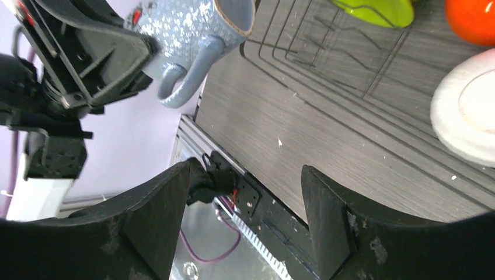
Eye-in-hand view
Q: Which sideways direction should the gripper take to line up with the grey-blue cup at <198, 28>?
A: left
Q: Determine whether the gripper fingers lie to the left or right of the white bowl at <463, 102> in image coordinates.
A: left
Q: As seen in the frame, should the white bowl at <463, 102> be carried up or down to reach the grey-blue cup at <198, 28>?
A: up
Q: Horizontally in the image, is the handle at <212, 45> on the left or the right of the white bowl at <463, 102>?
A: left
